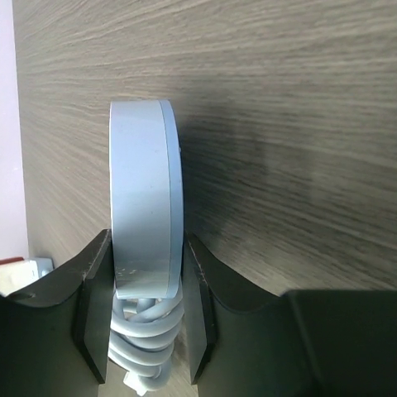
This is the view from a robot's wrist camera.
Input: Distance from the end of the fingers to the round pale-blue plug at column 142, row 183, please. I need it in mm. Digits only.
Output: 38
